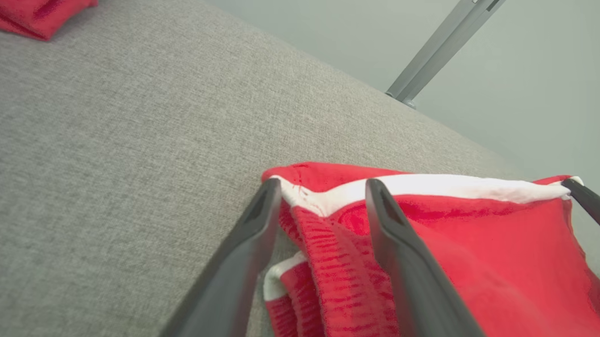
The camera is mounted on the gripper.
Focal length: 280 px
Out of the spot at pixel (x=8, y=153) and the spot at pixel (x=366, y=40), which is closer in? The spot at pixel (x=8, y=153).
